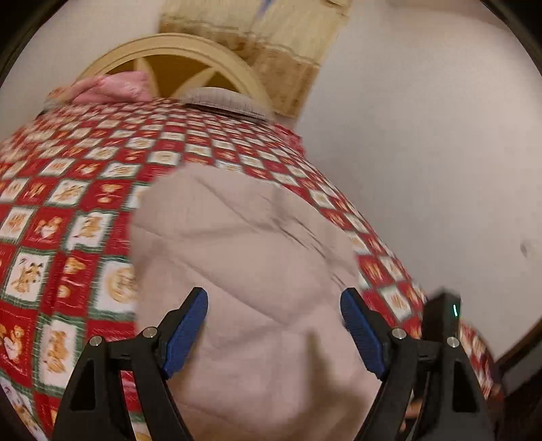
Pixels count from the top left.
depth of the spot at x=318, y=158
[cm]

I'd say 206.0 centimeters.

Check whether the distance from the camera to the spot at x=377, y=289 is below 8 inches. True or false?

false

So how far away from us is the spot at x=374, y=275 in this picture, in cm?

It's about 42.2 centimeters away.

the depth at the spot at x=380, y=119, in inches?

About 53.9 inches from the camera.

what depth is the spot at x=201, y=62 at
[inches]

42.7 inches.

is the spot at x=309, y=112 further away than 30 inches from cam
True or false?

true

